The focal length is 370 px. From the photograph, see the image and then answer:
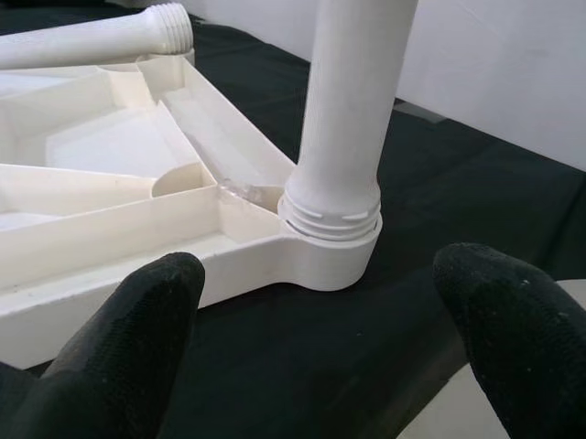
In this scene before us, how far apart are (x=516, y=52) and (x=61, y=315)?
406 millimetres

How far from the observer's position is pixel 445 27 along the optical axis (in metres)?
0.393

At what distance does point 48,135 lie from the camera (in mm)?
298

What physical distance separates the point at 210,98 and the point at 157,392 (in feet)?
1.044

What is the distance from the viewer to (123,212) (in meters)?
0.180

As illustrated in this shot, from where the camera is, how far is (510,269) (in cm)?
7.6

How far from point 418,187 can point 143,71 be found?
0.285 metres

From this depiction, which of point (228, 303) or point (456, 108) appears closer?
point (228, 303)

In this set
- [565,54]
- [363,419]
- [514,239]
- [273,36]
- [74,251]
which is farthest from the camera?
[273,36]

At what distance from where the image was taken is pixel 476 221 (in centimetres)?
27.1

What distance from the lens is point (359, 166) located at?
164 millimetres

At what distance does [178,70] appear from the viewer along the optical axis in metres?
0.396

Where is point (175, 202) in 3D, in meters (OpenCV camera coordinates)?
(-0.062, -0.008, 0.190)

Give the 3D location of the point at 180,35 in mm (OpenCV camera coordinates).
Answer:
(-123, -189, 389)

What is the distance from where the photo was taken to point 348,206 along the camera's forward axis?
172 mm

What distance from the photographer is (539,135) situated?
0.355 m

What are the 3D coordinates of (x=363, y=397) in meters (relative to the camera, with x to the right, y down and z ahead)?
(0.028, 0.077, 0.161)

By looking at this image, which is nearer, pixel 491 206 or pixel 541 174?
pixel 491 206

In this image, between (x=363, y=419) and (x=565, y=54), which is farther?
(x=565, y=54)

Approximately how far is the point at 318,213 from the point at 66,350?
0.403 ft

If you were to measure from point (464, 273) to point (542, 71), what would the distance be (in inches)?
13.54

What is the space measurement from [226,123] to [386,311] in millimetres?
210

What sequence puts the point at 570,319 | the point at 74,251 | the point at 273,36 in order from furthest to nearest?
the point at 273,36 > the point at 74,251 > the point at 570,319
